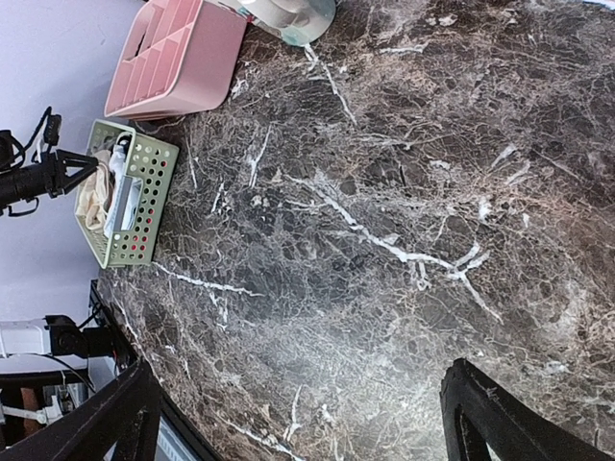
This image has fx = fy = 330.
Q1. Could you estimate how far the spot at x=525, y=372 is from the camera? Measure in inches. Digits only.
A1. 6.7

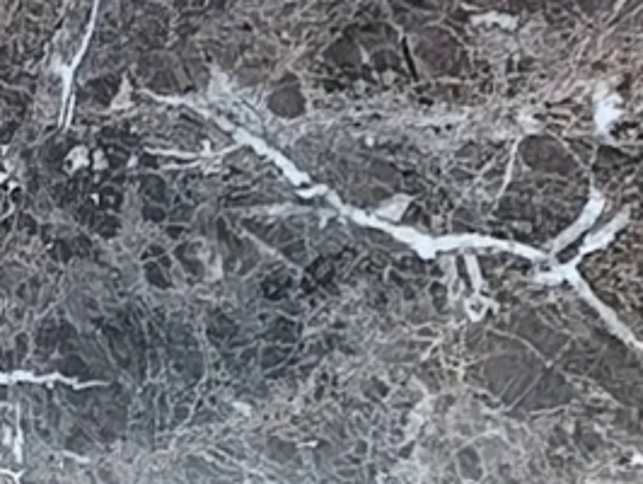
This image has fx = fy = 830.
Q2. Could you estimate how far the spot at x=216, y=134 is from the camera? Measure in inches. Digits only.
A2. 12.2

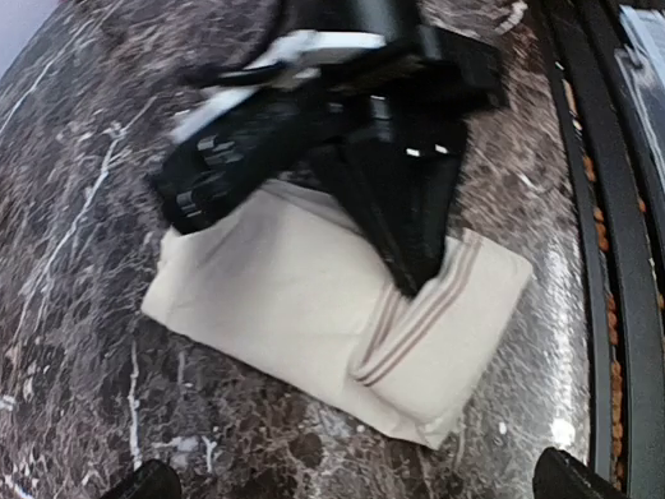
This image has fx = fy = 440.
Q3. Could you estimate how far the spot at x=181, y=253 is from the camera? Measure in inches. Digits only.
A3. 9.2

